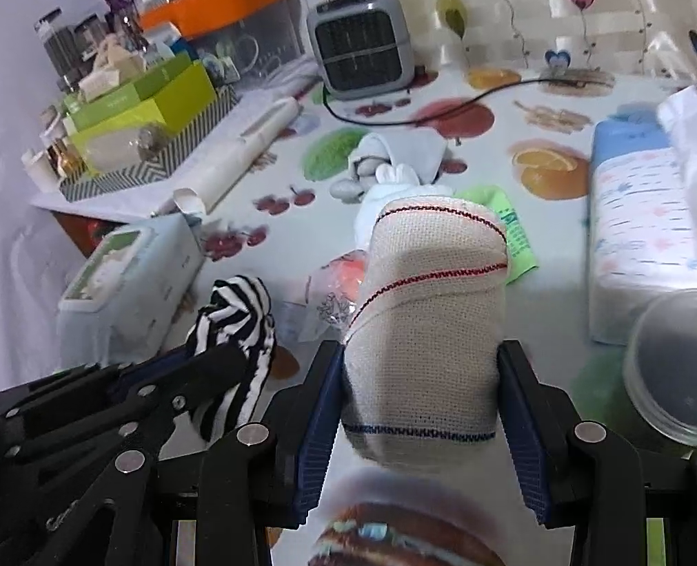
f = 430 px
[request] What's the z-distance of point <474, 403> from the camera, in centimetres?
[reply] Maybe 10.4 cm.
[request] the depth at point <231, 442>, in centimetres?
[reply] Depth: 8.1 cm.
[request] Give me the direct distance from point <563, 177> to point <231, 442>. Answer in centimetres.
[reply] They're about 30.7 cm apart.
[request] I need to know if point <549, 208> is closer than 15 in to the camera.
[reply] yes
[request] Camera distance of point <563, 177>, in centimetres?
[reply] Its depth is about 29.3 cm.
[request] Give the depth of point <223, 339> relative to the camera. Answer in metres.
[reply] Around 0.175 m.
